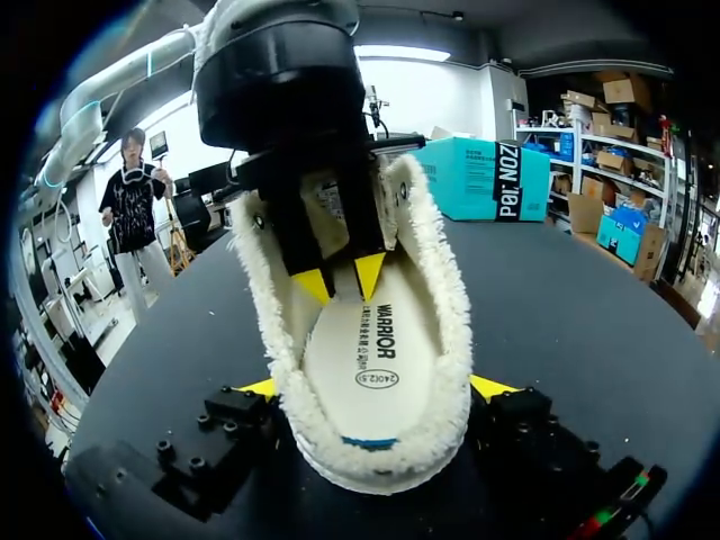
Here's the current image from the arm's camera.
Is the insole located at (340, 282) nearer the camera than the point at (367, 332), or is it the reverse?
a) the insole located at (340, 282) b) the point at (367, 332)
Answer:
b
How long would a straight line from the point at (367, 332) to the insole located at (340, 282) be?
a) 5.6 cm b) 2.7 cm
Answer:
a
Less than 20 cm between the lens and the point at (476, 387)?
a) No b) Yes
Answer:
b
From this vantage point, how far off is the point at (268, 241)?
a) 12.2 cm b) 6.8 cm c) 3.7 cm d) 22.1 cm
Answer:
a
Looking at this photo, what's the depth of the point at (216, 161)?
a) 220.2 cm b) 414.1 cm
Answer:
a
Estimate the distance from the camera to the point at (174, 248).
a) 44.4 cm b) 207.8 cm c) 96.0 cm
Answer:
b
